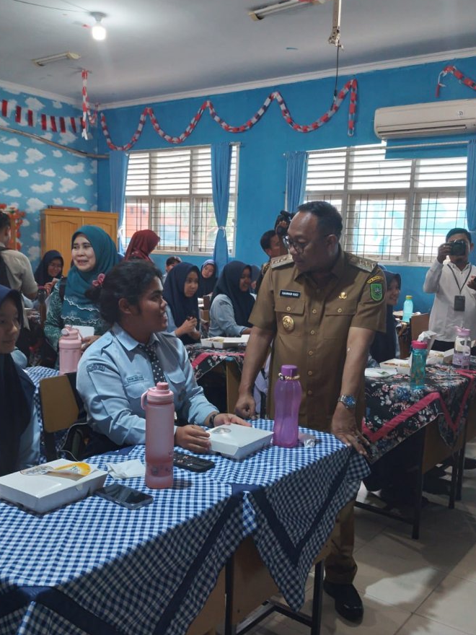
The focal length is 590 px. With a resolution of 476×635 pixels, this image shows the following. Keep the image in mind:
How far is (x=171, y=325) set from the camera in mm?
3179

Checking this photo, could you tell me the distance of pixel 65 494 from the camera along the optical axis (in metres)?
1.25

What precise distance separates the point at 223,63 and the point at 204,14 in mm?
1581

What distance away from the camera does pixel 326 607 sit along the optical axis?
88.8 inches

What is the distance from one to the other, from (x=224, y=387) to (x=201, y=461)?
2.40m

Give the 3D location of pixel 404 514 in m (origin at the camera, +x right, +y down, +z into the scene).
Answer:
(0.90, 1.06, 3.11)

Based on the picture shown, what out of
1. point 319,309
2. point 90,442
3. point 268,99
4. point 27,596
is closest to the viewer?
point 27,596

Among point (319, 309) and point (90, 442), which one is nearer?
point (90, 442)

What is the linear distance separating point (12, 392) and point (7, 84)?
787cm

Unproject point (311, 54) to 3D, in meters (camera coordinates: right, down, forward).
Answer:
(0.82, -2.94, 6.77)

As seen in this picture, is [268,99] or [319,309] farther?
[268,99]

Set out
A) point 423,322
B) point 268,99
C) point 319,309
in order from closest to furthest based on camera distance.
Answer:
point 319,309
point 423,322
point 268,99

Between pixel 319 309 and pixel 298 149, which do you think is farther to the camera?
pixel 298 149

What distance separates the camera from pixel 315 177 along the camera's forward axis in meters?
7.57

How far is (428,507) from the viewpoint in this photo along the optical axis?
10.7 feet

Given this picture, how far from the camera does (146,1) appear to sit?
5.40 m

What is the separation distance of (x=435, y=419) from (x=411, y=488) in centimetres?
48

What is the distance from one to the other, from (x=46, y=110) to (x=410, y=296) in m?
6.03

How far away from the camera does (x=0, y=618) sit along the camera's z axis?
38.3 inches

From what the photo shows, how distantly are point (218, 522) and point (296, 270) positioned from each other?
119 cm

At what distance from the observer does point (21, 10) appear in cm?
577

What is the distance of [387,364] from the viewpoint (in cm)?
334

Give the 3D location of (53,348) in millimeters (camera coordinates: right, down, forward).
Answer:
(-1029, 176, 3249)
